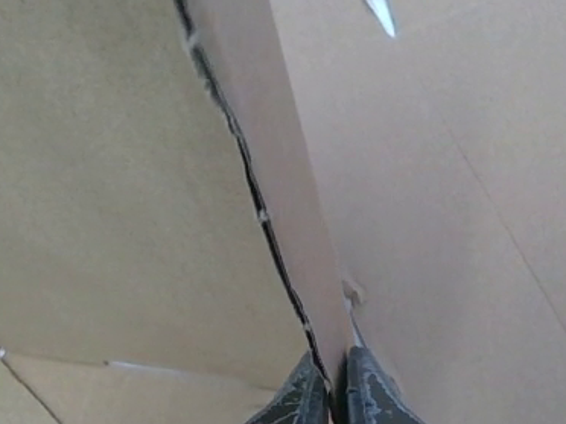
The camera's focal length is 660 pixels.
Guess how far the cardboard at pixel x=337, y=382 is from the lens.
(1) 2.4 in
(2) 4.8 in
2
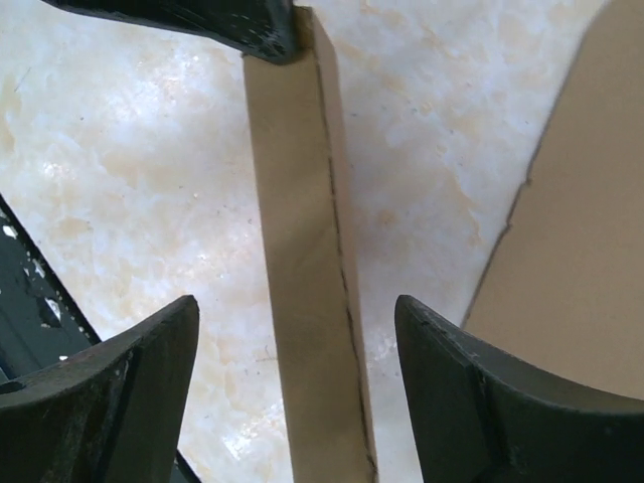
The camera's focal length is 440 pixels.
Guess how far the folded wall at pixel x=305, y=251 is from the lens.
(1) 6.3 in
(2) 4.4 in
1
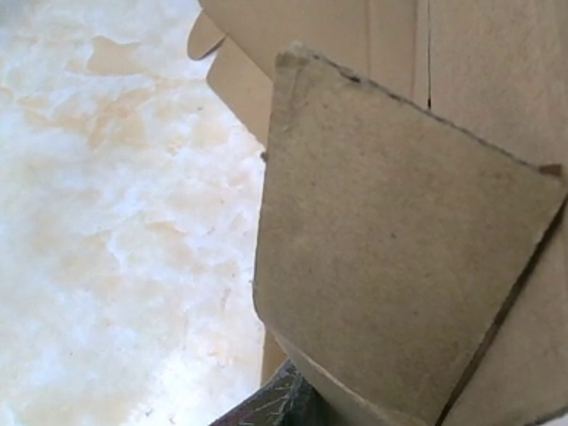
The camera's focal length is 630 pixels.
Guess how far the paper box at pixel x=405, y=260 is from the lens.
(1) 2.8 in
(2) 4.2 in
1
